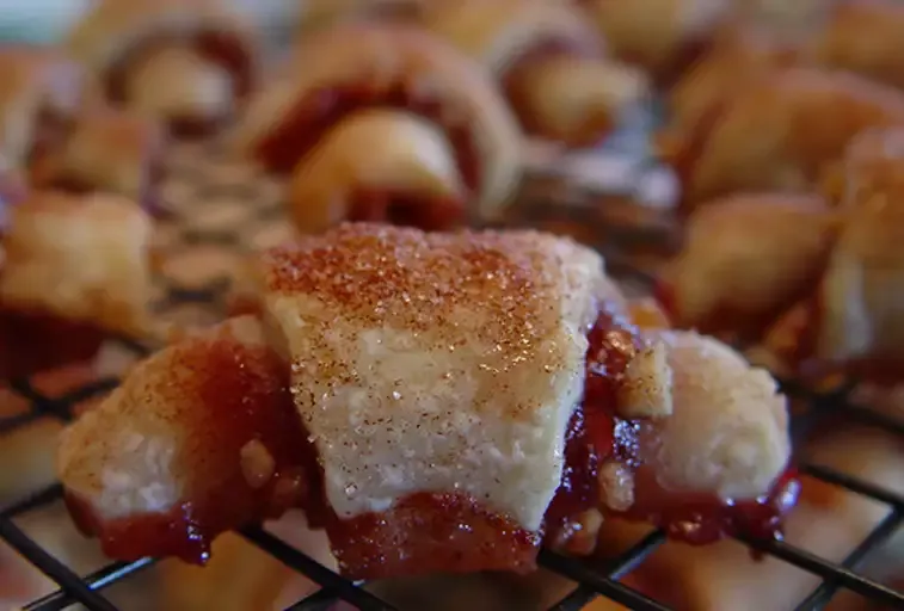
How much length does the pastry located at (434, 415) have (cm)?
5.8 cm.
